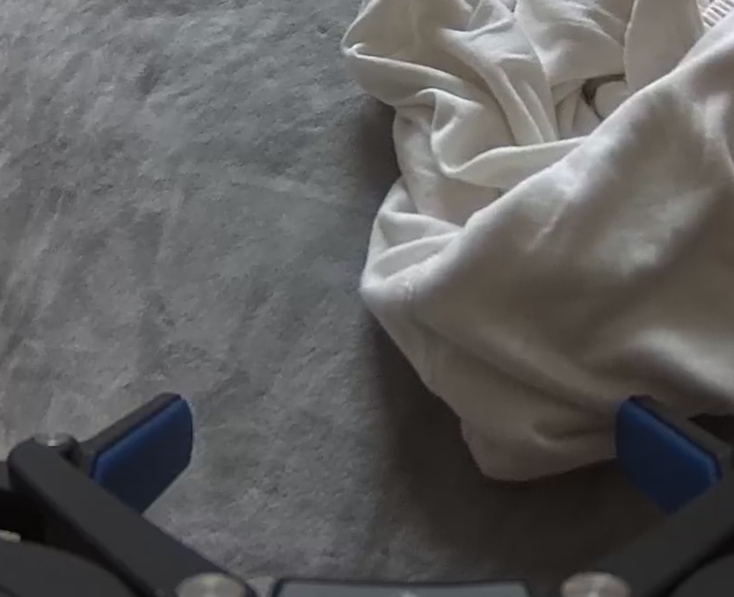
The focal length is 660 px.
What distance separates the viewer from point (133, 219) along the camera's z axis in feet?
0.69

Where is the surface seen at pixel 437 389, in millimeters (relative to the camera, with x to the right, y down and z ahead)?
(18, 23, 166)

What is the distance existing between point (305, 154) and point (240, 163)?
0.02m

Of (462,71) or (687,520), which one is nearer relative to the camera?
(687,520)

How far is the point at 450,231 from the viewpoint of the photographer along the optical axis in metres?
0.18

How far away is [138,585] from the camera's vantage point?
68mm

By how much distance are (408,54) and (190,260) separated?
0.312ft

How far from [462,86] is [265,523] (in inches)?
5.46

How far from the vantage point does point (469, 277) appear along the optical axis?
15.3 centimetres

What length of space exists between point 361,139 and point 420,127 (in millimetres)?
24

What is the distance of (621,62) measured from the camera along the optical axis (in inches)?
7.24

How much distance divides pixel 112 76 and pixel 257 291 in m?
0.11

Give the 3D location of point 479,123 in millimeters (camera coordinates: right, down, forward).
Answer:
(32, -50, 183)

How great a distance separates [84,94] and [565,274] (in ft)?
0.63

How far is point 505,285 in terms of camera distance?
0.15 metres

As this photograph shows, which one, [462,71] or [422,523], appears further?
[462,71]

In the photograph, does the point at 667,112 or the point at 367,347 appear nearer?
the point at 667,112

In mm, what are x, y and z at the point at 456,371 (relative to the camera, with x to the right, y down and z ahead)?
(22, 18, 163)

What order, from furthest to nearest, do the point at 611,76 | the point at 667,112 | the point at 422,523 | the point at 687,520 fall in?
the point at 611,76 > the point at 422,523 > the point at 667,112 > the point at 687,520

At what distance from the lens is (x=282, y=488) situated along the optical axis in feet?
0.57

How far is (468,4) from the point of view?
0.653ft

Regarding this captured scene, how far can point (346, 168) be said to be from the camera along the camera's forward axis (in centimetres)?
20.7

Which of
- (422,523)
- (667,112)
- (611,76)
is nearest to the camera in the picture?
(667,112)
